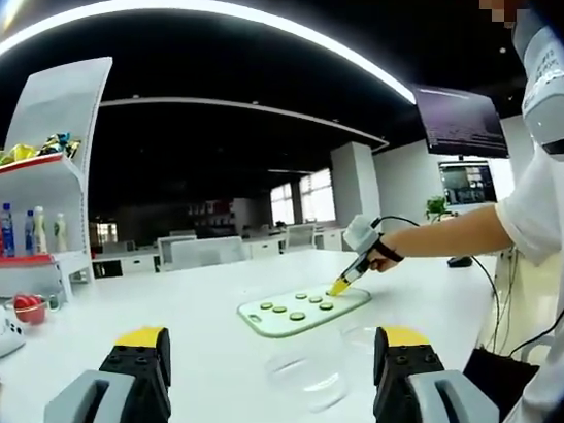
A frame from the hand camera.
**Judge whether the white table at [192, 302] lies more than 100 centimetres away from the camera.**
no

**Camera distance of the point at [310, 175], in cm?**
The camera is 562.0 centimetres from the point at [310, 175].

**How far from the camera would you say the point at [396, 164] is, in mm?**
That's 4686 millimetres.

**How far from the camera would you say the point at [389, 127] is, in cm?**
About 403.3 centimetres from the camera.

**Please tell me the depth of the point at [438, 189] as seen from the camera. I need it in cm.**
The point at [438, 189] sits about 376.4 centimetres away.

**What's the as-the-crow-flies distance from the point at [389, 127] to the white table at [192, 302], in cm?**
It comes to 480.7 centimetres.

